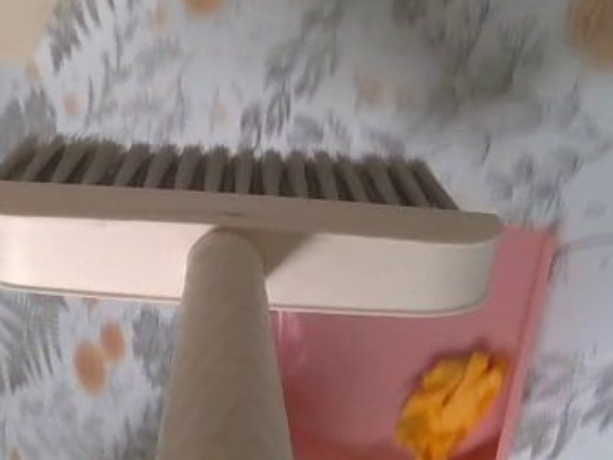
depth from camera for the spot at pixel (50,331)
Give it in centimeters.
54.5 centimeters
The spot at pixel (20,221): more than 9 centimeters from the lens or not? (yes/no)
yes
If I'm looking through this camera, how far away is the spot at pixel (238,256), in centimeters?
16.9 centimeters
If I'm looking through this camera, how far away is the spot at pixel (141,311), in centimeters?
46.7 centimeters
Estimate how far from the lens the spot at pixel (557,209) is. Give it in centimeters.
29.0 centimeters
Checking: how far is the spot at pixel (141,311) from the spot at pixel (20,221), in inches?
11.7 inches
